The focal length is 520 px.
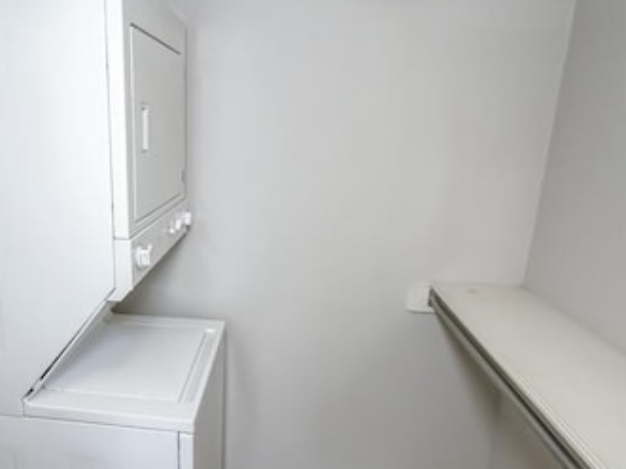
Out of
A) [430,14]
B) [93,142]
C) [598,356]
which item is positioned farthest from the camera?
[430,14]

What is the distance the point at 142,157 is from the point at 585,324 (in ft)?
4.14

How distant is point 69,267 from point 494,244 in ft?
4.62

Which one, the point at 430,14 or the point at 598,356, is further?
the point at 430,14

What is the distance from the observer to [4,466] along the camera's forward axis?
46.3 inches

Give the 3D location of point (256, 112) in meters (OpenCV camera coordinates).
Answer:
(-0.20, -0.41, 1.77)

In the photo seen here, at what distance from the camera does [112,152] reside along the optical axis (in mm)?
1029

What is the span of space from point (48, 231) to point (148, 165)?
30 centimetres

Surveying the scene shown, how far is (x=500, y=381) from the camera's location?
1322mm

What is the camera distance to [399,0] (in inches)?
69.0

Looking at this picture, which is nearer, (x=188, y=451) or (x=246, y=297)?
(x=188, y=451)

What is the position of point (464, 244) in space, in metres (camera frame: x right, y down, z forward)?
(0.49, 0.04, 1.91)

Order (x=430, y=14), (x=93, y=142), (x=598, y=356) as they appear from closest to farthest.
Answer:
(x=93, y=142)
(x=598, y=356)
(x=430, y=14)

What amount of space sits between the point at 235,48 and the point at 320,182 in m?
0.53

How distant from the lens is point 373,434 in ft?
6.67

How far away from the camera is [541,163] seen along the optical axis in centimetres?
187

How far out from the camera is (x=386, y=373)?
1986 millimetres

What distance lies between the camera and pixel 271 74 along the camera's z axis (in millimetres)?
1754

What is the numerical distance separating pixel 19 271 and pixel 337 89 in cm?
116

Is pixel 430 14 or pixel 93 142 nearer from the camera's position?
pixel 93 142

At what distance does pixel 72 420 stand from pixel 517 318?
1253mm

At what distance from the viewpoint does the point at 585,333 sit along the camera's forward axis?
60.4 inches

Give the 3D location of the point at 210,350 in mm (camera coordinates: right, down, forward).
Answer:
(-328, 368, 1585)
